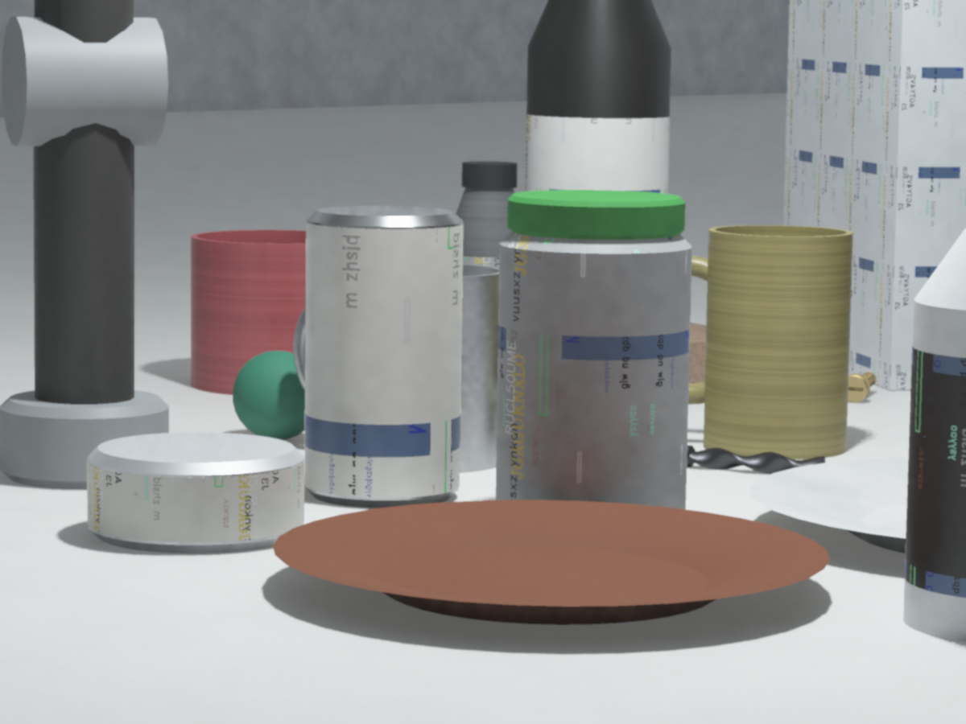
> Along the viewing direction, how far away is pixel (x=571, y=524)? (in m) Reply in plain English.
From where the picture was taken, pixel (x=571, y=524) is about 1.13 meters away.
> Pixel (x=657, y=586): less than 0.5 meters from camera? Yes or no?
no
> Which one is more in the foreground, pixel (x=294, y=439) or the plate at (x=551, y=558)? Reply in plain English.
In this photo, of pixel (x=294, y=439) and the plate at (x=551, y=558), the one closer to the camera is the plate at (x=551, y=558).
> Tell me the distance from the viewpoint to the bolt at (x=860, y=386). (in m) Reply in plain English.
The camera sees the bolt at (x=860, y=386) at a depth of 1.55 meters.
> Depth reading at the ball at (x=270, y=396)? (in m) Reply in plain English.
In camera coordinates, the ball at (x=270, y=396) has a depth of 1.37 meters.
